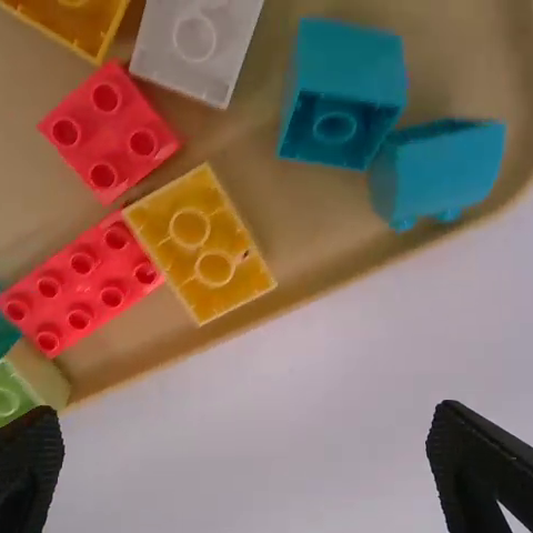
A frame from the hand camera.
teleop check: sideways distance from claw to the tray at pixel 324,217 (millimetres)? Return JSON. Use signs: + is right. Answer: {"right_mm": 30}
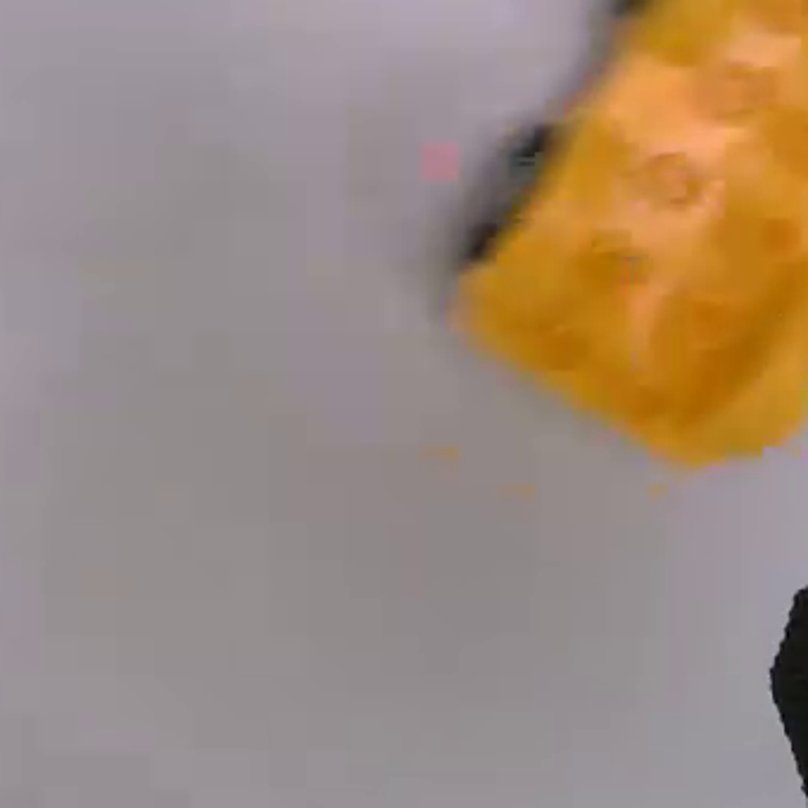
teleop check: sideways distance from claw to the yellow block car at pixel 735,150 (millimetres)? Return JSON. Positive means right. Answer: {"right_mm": 64}
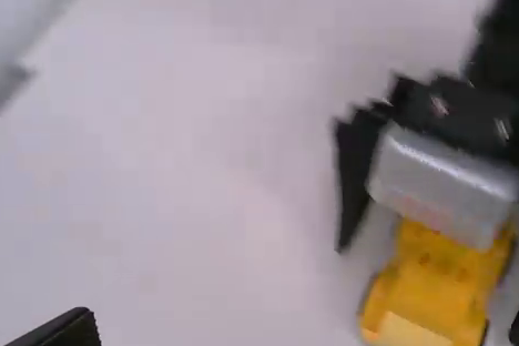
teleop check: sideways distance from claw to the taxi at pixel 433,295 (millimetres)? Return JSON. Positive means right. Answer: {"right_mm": 61}
